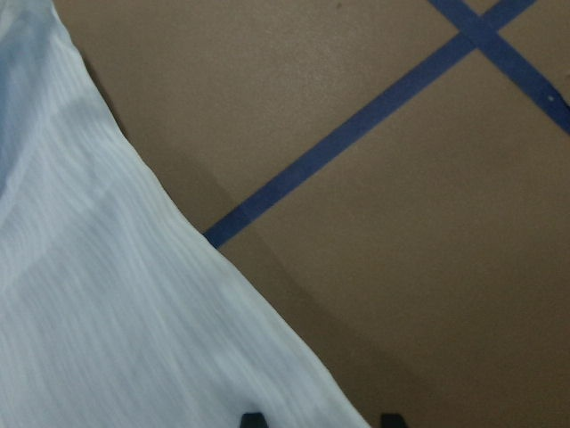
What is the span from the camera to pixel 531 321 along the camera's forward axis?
0.148m

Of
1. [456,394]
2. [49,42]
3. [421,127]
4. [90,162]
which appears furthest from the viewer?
[49,42]

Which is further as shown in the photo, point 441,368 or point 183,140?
point 183,140

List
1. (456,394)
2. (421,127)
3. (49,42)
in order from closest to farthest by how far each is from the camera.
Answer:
(456,394) → (421,127) → (49,42)

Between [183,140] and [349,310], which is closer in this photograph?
[349,310]

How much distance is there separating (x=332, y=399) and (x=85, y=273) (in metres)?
0.123

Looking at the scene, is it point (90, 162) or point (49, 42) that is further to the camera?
point (49, 42)

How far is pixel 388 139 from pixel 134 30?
146mm

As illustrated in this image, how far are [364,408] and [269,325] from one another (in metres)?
0.048

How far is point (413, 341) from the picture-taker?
0.156m

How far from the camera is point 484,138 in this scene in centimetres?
16.4

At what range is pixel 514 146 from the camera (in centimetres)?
16.0

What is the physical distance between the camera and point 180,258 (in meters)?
0.176

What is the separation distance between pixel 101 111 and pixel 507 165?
0.602 feet

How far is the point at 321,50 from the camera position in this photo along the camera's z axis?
0.619 ft

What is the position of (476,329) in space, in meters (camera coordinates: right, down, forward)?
(0.070, 0.043, 0.152)

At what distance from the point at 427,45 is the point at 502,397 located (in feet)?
0.464

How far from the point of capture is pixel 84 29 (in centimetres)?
22.6

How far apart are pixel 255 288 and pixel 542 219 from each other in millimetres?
115

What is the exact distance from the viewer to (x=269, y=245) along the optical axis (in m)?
0.177

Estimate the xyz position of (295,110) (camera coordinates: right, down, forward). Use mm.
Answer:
(4, -46, 186)

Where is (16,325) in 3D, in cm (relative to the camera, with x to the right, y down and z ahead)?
(-12.6, 5.3, 19.2)

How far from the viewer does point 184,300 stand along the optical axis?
172mm
